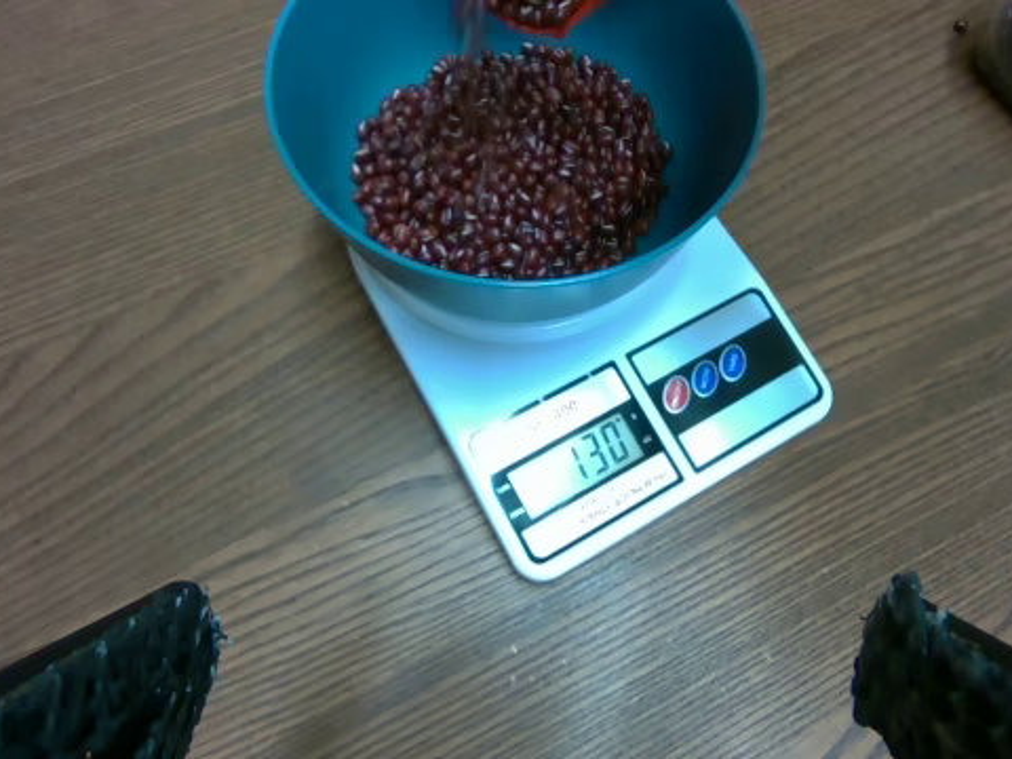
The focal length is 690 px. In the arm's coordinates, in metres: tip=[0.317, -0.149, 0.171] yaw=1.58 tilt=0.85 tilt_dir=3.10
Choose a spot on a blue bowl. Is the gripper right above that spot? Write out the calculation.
Blue bowl: pixel (359, 49)
Going straight down, the gripper lands at: (521, 650)
Gap right in the image ~ -0.070 m
Gap up in the image ~ 0.216 m
Image right, in the arm's axes = (cos(yaw), sin(yaw)) = (cos(1.58), sin(1.58)) = (-0.009, 1.000)
Image up, in the arm's axes = (-sin(yaw), cos(yaw)) = (-1.000, -0.009)
Move = gap right * image right + gap up * image up = -0.070 * (-0.009, 1.000) + 0.216 * (-1.000, -0.009) = (-0.215, -0.072) m
New position = tip + move = (0.317, -0.149) + (-0.215, -0.072) = (0.102, -0.221) m
Distance to move = sqrt((-0.215)**2 + (-0.072)**2) = 0.227 m
Lined up (within 0.02 m)? 0.227 >= 0.02, so no
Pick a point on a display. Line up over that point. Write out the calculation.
Display: pixel (601, 450)
Going straight down, the gripper lands at: (521, 650)
Gap right in the image ~ 0.029 m
Gap up in the image ~ 0.074 m
Image right, in the arm's axes = (cos(yaw), sin(yaw)) = (cos(1.58), sin(1.58)) = (-0.009, 1.000)
Image up, in the arm's axes = (-sin(yaw), cos(yaw)) = (-1.000, -0.009)
Move = gap right * image right + gap up * image up = 0.029 * (-0.009, 1.000) + 0.074 * (-1.000, -0.009) = (-0.074, 0.028) m
New position = tip + move = (0.317, -0.149) + (-0.074, 0.028) = (0.243, -0.121) m
Distance to move = sqrt((-0.074)**2 + 0.028**2) = 0.079 m
Already lined up (within 0.02 m)? 0.079 >= 0.02, so no
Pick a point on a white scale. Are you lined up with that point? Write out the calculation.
White scale: pixel (606, 407)
Going straight down, the gripper lands at: (521, 650)
Gap right in the image ~ 0.031 m
Gap up in the image ~ 0.090 m
Image right, in the arm's axes = (cos(yaw), sin(yaw)) = (cos(1.58), sin(1.58)) = (-0.009, 1.000)
Image up, in the arm's axes = (-sin(yaw), cos(yaw)) = (-1.000, -0.009)
Move = gap right * image right + gap up * image up = 0.031 * (-0.009, 1.000) + 0.090 * (-1.000, -0.009) = (-0.090, 0.030) m
New position = tip + move = (0.317, -0.149) + (-0.090, 0.030) = (0.227, -0.119) m
Distance to move = sqrt((-0.090)**2 + 0.030**2) = 0.095 m
Lined up (within 0.02 m)? 0.095 >= 0.02, so no
